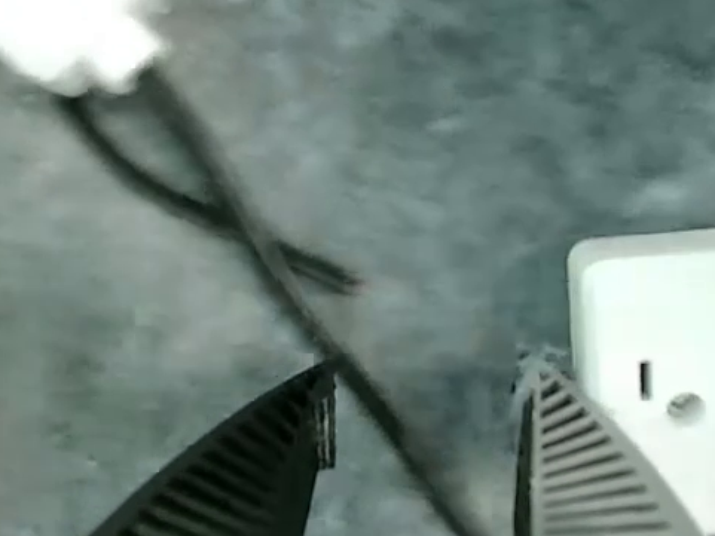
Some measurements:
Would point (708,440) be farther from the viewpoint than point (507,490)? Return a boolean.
False

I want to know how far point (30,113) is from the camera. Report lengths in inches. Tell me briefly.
Depth: 5 inches.

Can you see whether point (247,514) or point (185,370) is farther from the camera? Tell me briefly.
That's point (185,370).

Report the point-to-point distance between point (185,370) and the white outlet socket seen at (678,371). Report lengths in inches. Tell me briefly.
Somewhere around 4 inches.

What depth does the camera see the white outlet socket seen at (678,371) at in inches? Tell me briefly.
Approximately 4 inches.

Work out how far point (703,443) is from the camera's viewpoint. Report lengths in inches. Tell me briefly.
Approximately 4 inches.

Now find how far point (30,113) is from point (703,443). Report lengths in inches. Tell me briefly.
They're about 6 inches apart.

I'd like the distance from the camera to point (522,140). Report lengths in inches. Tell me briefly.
Maybe 5 inches.

